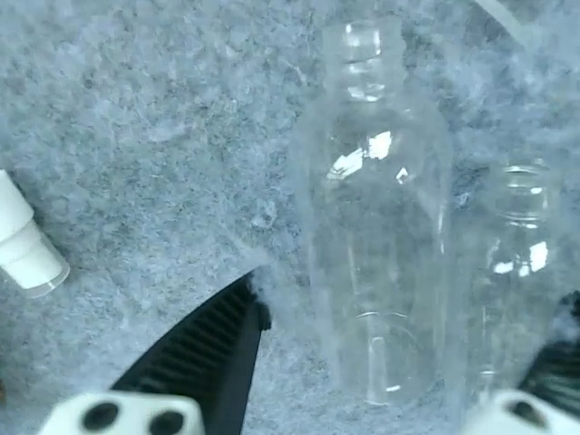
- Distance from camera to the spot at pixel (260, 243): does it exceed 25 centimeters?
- Nope
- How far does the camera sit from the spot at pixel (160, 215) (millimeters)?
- 144 millimeters
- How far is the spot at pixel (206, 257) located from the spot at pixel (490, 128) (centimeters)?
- 10.5 centimeters
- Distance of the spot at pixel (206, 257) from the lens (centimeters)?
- 15.3 centimeters
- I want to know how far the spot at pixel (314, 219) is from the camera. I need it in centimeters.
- 13.4 centimeters
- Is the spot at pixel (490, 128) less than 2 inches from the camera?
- Nope
